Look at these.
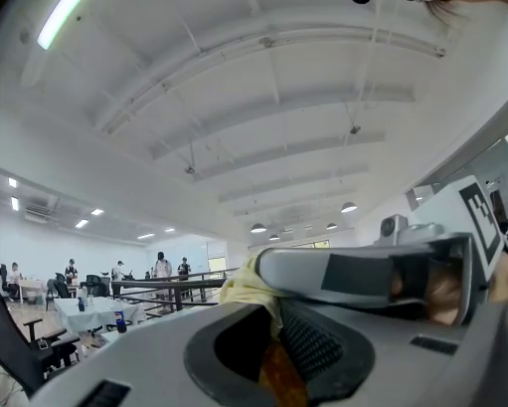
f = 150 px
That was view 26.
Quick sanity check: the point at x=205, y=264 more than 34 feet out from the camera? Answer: No
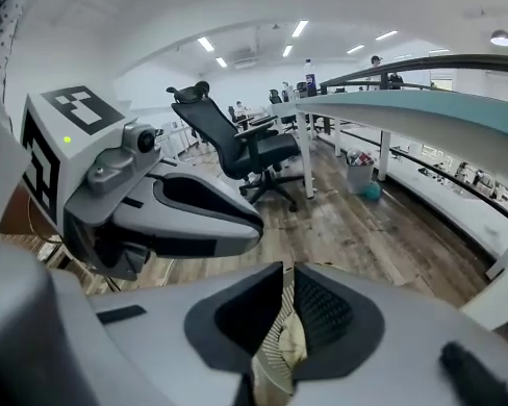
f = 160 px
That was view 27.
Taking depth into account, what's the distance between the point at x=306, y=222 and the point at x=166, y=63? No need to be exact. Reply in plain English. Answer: distance from the point at x=306, y=222 to the point at x=166, y=63 is roughly 17 feet
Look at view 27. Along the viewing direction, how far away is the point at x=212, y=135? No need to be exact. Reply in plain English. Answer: The distance between the camera and the point at x=212, y=135 comes out to 3 feet.
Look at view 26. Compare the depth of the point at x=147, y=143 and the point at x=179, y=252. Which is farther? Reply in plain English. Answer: Checking the point at x=147, y=143 against the point at x=179, y=252, the farther from the camera turns out to be the point at x=179, y=252.
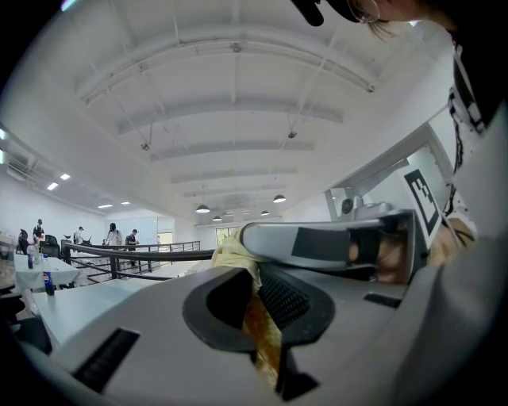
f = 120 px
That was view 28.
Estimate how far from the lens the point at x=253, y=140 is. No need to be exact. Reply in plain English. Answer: The estimated depth of the point at x=253, y=140 from the camera is 11 feet.
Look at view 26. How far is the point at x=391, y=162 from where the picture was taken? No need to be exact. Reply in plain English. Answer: The camera depth at the point at x=391, y=162 is 10 feet.
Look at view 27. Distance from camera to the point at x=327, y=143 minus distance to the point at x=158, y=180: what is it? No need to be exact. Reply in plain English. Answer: From the viewpoint, the point at x=327, y=143 is farther than the point at x=158, y=180 by approximately 7 feet.
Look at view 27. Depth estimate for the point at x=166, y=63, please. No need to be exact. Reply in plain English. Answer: The z-distance from the camera to the point at x=166, y=63 is 10 feet.
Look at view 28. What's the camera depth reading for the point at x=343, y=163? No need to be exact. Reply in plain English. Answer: Looking through the camera, the point at x=343, y=163 is about 9 feet away.
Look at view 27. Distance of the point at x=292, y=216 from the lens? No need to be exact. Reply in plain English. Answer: The range from the camera to the point at x=292, y=216 is 4 feet.
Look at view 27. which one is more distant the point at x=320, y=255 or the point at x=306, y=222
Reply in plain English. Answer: Looking at the point at x=320, y=255 and the point at x=306, y=222, the one further back is the point at x=306, y=222.
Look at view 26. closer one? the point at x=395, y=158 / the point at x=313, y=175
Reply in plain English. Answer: Checking the point at x=395, y=158 against the point at x=313, y=175, the one with less depth is the point at x=395, y=158.
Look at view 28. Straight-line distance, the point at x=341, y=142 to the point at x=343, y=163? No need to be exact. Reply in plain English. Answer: A straight line from the point at x=341, y=142 to the point at x=343, y=163 would be 2 feet long.
